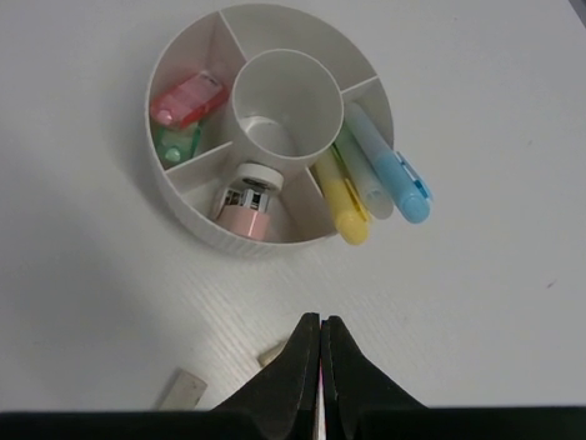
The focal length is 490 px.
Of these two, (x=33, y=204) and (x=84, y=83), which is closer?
(x=33, y=204)

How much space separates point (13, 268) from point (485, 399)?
0.368 metres

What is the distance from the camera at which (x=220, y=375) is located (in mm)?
346

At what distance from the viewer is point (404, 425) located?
3.2 centimetres

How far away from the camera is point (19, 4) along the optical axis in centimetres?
36.2

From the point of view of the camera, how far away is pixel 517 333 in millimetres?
411

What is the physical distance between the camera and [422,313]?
39.3 cm

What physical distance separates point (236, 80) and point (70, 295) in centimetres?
18.4

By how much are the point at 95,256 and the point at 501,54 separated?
0.397 m

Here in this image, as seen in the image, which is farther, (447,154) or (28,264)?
(447,154)

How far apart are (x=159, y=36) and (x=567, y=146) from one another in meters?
0.380

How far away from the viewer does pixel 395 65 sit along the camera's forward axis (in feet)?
1.412

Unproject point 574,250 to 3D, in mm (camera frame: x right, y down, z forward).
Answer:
(265, 28, 443)

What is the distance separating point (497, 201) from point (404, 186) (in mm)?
220

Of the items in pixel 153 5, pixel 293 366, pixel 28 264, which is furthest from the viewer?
pixel 153 5

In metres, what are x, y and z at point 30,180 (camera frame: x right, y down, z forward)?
(-0.174, -0.026, 0.341)

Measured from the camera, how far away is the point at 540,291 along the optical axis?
42.5cm

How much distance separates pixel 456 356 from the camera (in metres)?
0.393

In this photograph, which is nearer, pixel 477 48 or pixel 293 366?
pixel 293 366

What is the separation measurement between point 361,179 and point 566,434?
248 mm

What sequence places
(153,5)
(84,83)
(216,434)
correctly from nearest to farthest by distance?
(216,434) → (84,83) → (153,5)

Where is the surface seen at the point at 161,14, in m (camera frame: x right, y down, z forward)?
(-0.098, -0.153, 0.387)

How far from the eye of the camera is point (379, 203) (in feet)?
0.877
